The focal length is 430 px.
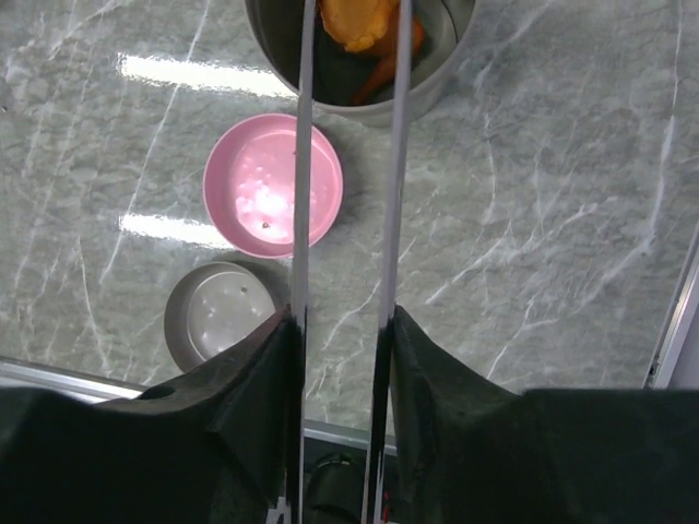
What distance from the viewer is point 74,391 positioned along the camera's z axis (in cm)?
44.9

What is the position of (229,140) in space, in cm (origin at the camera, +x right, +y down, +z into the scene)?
(-10.1, -9.5, 34.0)

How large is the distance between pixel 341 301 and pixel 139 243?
19.5cm

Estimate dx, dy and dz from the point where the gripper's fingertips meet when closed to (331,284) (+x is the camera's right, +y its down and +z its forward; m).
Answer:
(-0.018, 0.003, 0.229)

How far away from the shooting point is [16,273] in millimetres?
425

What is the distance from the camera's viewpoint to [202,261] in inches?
15.43

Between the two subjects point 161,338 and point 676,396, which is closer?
point 676,396

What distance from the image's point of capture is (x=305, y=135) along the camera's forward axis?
0.12 metres

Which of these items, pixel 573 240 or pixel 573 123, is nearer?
pixel 573 123

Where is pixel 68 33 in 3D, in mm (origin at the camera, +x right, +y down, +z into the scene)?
(-242, -190, 356)

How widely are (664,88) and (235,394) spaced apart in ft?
1.19

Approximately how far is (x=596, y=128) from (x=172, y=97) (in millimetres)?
338

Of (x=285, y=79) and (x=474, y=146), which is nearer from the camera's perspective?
(x=285, y=79)

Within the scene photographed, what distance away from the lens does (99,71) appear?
0.36 meters

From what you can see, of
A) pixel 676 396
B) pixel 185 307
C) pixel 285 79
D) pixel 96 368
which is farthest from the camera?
pixel 96 368

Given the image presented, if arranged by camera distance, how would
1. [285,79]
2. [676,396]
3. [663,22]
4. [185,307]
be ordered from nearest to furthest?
[676,396]
[285,79]
[663,22]
[185,307]

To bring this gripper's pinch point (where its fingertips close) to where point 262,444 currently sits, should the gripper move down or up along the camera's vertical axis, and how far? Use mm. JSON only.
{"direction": "down", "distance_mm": 23}

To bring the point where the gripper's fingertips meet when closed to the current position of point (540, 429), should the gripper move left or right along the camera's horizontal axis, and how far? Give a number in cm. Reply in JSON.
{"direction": "right", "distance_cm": 2.0}

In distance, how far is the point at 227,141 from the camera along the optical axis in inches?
13.35

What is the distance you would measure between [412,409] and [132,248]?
38.5 cm

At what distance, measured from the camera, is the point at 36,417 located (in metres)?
0.04

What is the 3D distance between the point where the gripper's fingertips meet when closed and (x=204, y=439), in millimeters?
89

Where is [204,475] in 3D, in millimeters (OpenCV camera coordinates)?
(-22, 32, 63)

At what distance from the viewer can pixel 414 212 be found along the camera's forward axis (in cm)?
35.3

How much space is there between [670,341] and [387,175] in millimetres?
270

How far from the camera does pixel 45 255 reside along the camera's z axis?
415 millimetres

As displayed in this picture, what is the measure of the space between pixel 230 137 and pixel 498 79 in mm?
209
